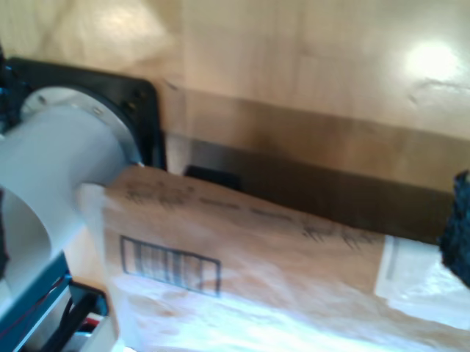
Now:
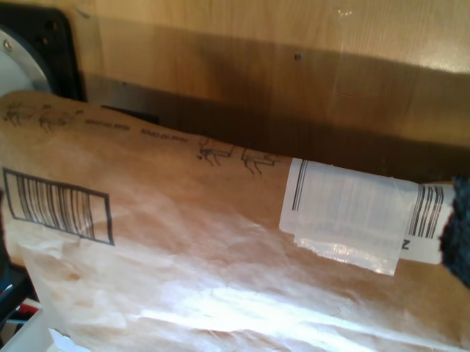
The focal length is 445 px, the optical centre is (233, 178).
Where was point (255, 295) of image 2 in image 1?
[344, 340]
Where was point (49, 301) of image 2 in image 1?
[134, 327]
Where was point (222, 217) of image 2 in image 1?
[323, 283]
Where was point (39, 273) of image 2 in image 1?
[130, 307]
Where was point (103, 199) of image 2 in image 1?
[214, 264]
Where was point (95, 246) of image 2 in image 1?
[199, 296]
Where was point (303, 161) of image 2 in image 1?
[395, 239]
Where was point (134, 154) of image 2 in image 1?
[245, 230]
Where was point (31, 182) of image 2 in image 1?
[147, 247]
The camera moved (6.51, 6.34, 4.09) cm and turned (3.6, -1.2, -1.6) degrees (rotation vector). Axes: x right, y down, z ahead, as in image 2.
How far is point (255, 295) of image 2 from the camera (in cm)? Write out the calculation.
Same point in image 1: (344, 340)
Lens distortion: small
Without the rotation = (344, 340) rotated by (-3.6, 1.2, 1.6) degrees = (352, 377)
Shift in x = 352 − 255 = 97 px
Pixels from centre = 352 − 233 = 119 px
Depth = (focal length × move right − pixels from centre × move ahead) ÷ shift = (445 × 6.51 − 119 × 4.09) ÷ 97 = (2896.95 − 486.71) ÷ 97 = 2410.24 ÷ 97 = 24.8 cm
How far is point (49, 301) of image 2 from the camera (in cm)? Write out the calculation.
Same point in image 1: (134, 327)
Lens distortion: small
Without the rotation = (134, 327) rotated by (-3.6, 1.2, 1.6) degrees = (137, 355)
Shift in x = 137 − 49 = 88 px
Pixels from centre = 137 − 233 = -96 px
Depth = (focal length × move right − pixels from centre × move ahead) ÷ shift = (445 × 6.51 − (-96) × 4.09) ÷ 88 = (2896.95 − (-392.64)) ÷ 88 = 3289.59 ÷ 88 = 37.4 cm
